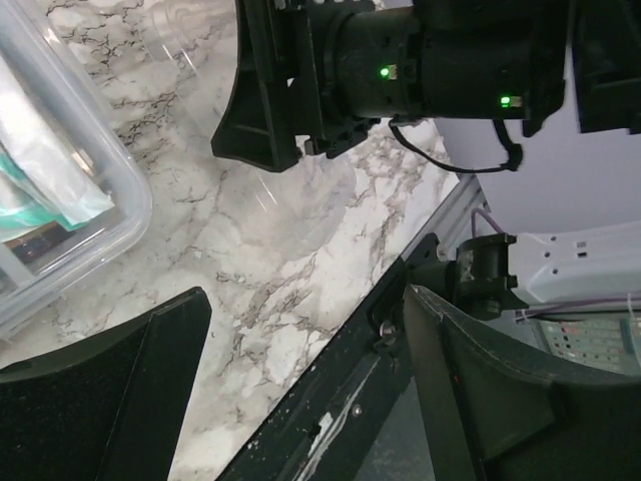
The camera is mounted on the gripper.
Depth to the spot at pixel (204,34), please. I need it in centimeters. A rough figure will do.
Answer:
36 cm.
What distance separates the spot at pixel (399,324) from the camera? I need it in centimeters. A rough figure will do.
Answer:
48 cm.
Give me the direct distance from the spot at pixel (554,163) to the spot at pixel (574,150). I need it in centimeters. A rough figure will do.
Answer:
3 cm.
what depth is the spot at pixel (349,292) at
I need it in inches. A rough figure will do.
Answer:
17 in.
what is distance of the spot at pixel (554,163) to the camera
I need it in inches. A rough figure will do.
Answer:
25 in.
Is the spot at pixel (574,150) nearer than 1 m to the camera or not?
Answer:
Yes.
